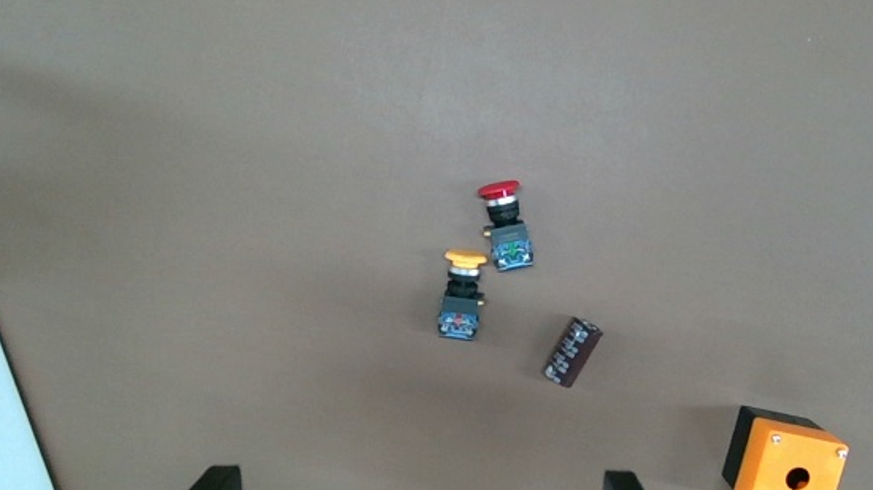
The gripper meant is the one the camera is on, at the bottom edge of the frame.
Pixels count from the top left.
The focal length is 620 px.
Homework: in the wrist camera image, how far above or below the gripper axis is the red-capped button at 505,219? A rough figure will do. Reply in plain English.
The up/down move of the end effector in its own frame that lines it up with the red-capped button at 505,219 is 5 centimetres up.
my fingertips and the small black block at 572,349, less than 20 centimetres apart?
no
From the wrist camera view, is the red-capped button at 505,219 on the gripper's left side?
no
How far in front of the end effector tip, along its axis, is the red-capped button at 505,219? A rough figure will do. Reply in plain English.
The red-capped button at 505,219 lies ahead of the gripper tips, along the gripper axis, by 40 centimetres.
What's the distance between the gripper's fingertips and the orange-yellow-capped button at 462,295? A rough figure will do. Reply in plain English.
The orange-yellow-capped button at 462,295 sits 40 centimetres from the gripper's fingertips.
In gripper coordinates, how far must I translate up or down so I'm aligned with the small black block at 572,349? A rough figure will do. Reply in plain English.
The gripper's vertical error to the small black block at 572,349, expressed in its own frame, is 7 centimetres down.
